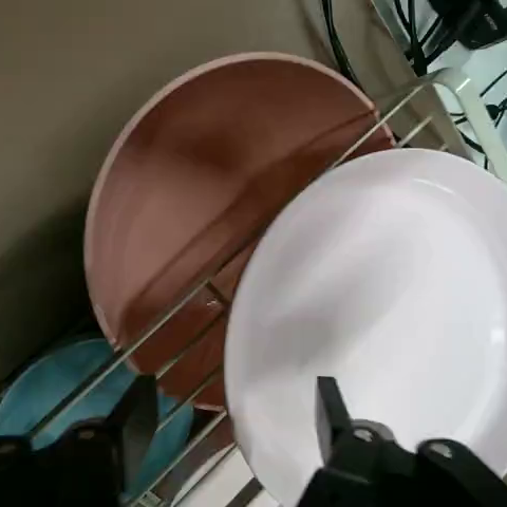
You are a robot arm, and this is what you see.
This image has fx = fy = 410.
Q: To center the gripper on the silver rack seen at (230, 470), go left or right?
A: left
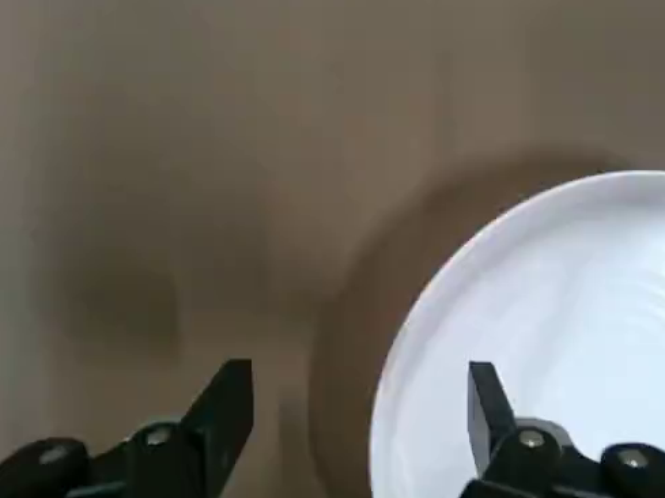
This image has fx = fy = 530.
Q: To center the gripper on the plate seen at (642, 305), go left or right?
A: right
